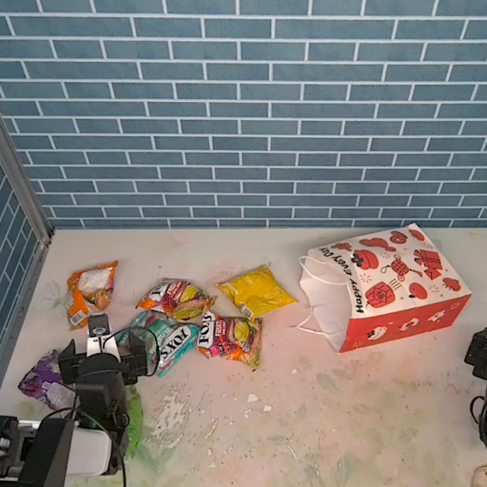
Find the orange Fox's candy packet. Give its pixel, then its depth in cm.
(180, 300), 105.8 cm
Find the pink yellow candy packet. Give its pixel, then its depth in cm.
(238, 337), 97.0 cm
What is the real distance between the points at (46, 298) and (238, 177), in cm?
50.8
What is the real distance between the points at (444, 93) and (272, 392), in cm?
68.3
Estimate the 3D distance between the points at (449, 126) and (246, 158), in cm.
43.8
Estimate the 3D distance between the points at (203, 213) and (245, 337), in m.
0.405
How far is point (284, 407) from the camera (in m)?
0.949
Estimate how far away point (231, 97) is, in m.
1.009
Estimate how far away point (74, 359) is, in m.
0.825
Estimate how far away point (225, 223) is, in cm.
128.6
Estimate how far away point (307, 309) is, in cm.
110.5
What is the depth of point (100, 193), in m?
1.210
